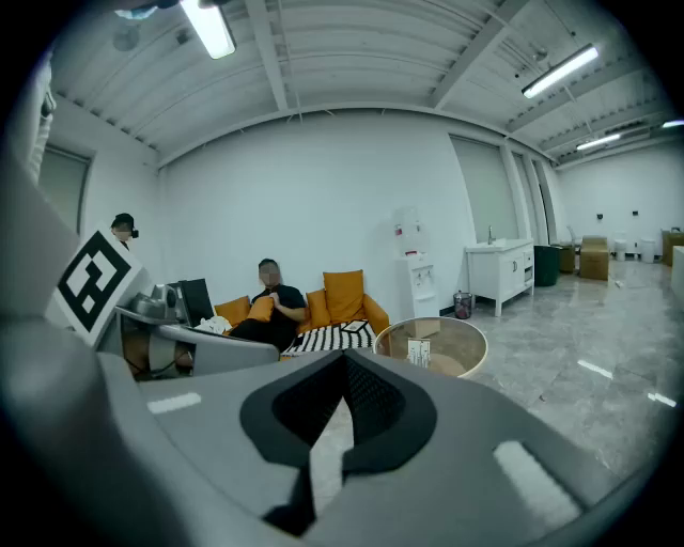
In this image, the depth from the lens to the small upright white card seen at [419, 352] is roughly 0.58 m.
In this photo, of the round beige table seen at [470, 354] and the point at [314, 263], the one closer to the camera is the round beige table seen at [470, 354].
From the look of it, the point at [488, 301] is 1.65 m from the camera.
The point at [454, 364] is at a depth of 0.75 m.
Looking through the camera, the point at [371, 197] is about 1.58 m away.
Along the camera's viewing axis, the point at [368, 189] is 1.58 m out.
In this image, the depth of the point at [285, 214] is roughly 1.54 m.
